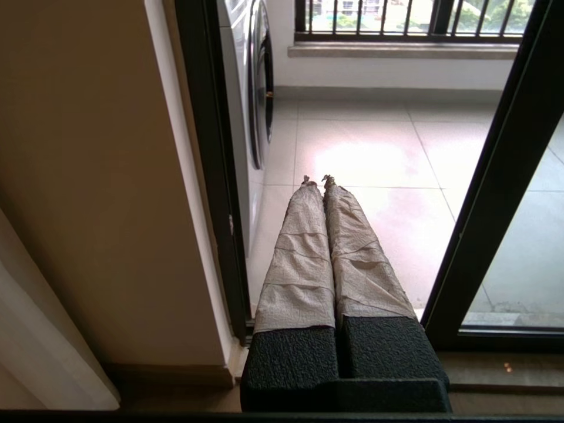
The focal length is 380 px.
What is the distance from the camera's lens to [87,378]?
60.4cm

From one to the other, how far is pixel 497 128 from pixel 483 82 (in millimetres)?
1700

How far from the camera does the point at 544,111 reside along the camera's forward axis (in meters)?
0.542

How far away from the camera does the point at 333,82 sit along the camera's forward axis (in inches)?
78.45

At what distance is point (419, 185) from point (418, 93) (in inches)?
31.32

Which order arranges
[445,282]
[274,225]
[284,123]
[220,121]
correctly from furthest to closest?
1. [284,123]
2. [274,225]
3. [445,282]
4. [220,121]

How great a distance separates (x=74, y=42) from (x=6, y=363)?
38.3 cm

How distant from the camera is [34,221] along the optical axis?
491 millimetres

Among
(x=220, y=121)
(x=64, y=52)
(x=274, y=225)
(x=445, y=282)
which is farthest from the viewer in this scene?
(x=274, y=225)

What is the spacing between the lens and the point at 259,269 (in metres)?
1.183

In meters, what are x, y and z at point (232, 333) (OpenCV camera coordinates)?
(-0.110, 0.279, 0.871)

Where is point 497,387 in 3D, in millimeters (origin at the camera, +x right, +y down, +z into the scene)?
(522, 425, 902)

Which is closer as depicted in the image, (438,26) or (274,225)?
(274,225)

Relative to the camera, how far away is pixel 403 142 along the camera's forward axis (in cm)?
168.9

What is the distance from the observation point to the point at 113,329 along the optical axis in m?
0.667

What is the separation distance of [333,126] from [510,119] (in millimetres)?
1273

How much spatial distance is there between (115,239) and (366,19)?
1.849 meters

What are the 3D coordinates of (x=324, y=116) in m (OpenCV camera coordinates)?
(0.210, -0.465, 1.867)

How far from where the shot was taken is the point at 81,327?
64.9cm

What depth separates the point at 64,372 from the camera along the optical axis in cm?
53.7

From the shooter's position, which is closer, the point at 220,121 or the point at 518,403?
the point at 220,121

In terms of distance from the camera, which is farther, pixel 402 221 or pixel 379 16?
pixel 379 16

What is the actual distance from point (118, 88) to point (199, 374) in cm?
64.2
